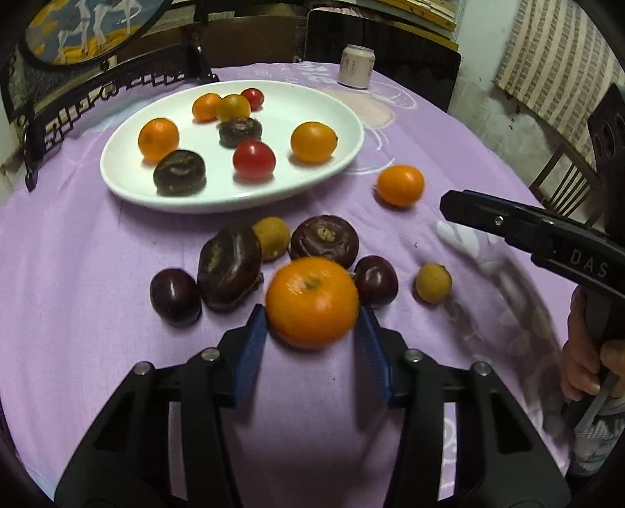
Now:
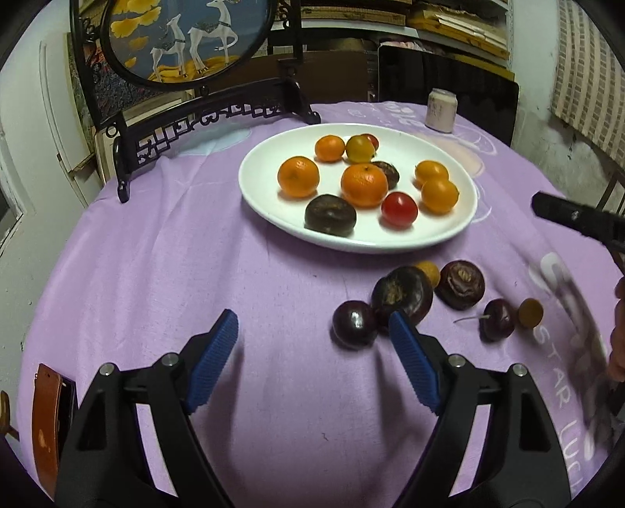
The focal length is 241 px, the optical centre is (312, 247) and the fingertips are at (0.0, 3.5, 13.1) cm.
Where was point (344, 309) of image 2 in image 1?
[160, 278]
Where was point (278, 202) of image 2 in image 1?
[139, 168]
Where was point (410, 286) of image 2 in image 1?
[230, 248]
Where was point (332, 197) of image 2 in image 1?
[181, 152]
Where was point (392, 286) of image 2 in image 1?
[215, 249]
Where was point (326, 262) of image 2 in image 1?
[171, 228]
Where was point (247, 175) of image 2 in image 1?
[115, 144]
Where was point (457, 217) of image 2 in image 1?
[333, 165]
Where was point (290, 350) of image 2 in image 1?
[113, 327]
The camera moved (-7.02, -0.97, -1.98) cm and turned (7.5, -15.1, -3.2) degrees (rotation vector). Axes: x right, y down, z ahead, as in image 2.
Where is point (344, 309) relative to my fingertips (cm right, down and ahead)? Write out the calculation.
Same point in image 1: (160, 278)
Lens distortion: too large to triangulate
Depth: about 13.8 cm
Right of the camera = (x - centre x) * depth / focal length = (344 - 312) * 13.8 / 241 = 1.8 cm
Down from the camera = (y - centre y) * depth / focal length = (309 - 247) * 13.8 / 241 = 3.6 cm
From the fingertips = (right, down, depth) - fingertips = (1.8, 3.6, 13.8) - (0.0, 3.5, 13.1) = (1.8, 0.1, 0.7) cm
Between the fingers? maybe
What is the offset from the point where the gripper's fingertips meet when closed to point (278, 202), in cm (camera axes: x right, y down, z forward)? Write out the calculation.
Same point in image 1: (139, 168)
Lens distortion: too large to triangulate
Depth: about 23.2 cm
Right of the camera = (x - centre x) * depth / focal length = (278 - 312) * 23.2 / 241 = -3.3 cm
Down from the camera = (y - centre y) * depth / focal length = (202 - 247) * 23.2 / 241 = -4.3 cm
From the fingertips = (right, down, depth) - fingertips = (-3.3, -4.3, 23.2) - (0.0, 3.5, 13.1) = (-3.3, -7.8, 10.1) cm
Between the fingers? no
